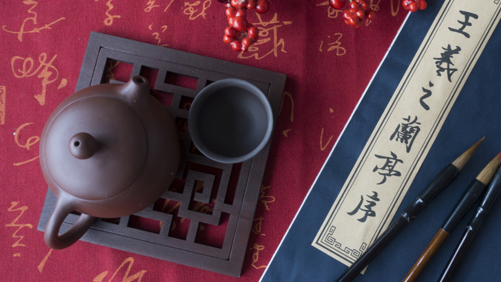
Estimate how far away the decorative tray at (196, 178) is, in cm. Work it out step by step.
Edge pixels: (190, 53), (142, 255)
Real size ≈ 14.2 cm
Apparent size = √((190 − 142)² + (255 − 53)²) = 208 px
Focal length ≈ 530 px
Distance = focal length × real size / apparent size = 530 × 14.2 / 208 = 36.2 cm
